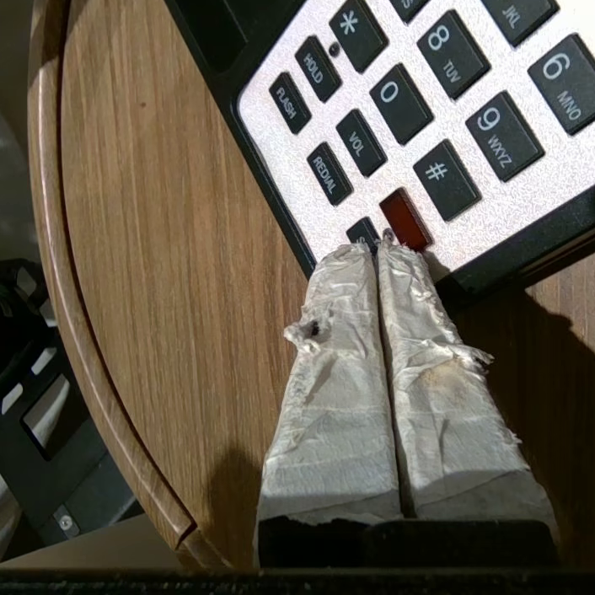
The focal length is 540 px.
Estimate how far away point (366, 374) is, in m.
0.086
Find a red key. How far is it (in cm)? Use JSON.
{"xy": [406, 219], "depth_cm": 12.5}
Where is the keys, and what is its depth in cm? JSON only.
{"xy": [401, 105], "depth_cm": 11.8}
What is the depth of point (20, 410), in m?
0.497
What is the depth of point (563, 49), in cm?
9.5
